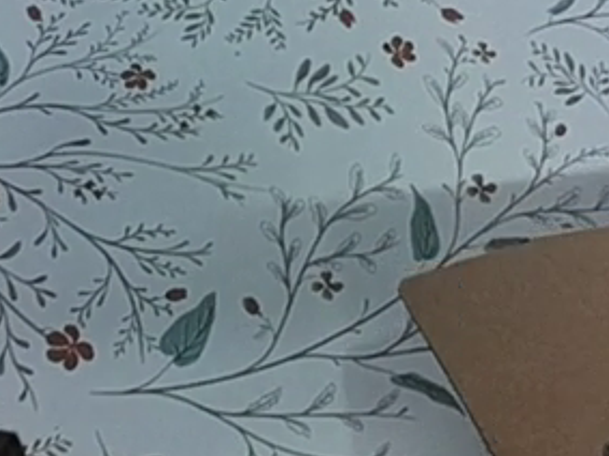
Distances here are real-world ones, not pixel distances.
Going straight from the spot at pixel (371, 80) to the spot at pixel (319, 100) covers 2.8 centimetres.
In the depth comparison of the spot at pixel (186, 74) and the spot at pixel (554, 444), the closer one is the spot at pixel (554, 444).
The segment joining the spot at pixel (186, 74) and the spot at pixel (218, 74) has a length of 1.5 centimetres.
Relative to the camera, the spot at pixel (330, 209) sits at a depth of 32.1 centimetres.
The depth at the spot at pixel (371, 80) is 34.4 centimetres.
